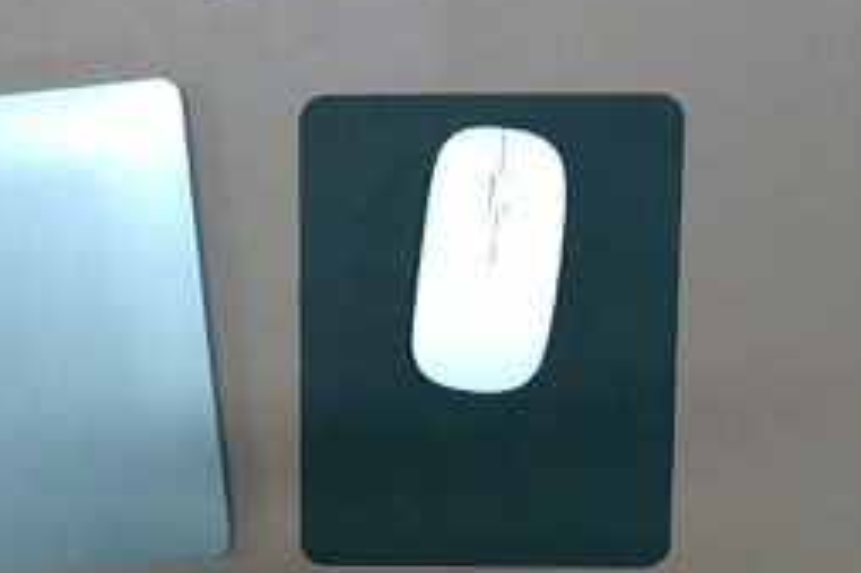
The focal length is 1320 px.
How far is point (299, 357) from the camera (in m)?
0.577
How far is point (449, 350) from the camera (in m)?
0.573
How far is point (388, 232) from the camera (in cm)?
56.8
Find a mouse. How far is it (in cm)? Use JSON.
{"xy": [496, 211], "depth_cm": 56.5}
